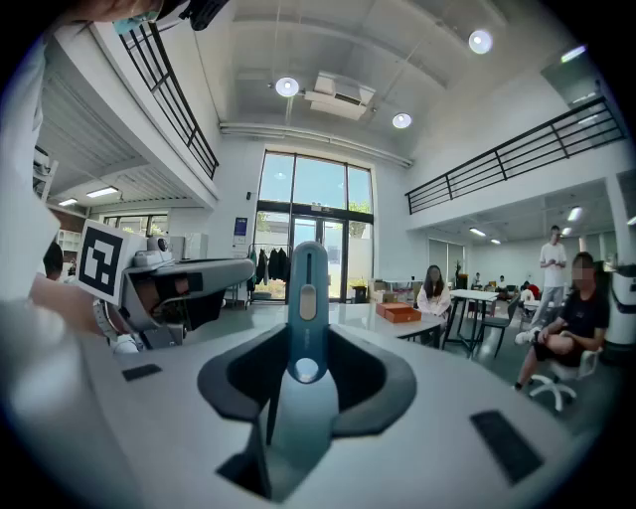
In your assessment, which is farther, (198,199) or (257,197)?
(257,197)

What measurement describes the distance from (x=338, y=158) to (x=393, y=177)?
1.920 metres

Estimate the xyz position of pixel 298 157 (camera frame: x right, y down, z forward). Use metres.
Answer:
(-0.347, -2.855, 3.987)

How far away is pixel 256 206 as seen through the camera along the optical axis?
3.590m

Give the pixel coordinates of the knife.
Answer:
[306,297]

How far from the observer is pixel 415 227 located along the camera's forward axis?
392.5 centimetres

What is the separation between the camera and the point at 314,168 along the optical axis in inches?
160.61

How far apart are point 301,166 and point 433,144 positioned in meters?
3.961

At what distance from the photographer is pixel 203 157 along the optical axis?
256.9 cm

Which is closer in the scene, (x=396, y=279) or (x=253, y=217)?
(x=253, y=217)

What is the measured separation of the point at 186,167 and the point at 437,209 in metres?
5.527

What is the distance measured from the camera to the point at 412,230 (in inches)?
170.35

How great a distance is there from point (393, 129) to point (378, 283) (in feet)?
16.529

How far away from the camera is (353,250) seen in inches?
165.92

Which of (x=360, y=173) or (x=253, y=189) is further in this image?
(x=360, y=173)

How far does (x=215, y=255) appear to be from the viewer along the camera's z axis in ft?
10.339

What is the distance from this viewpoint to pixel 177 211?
2.966 metres

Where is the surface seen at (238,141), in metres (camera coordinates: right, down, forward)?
(-1.992, -3.105, 3.337)
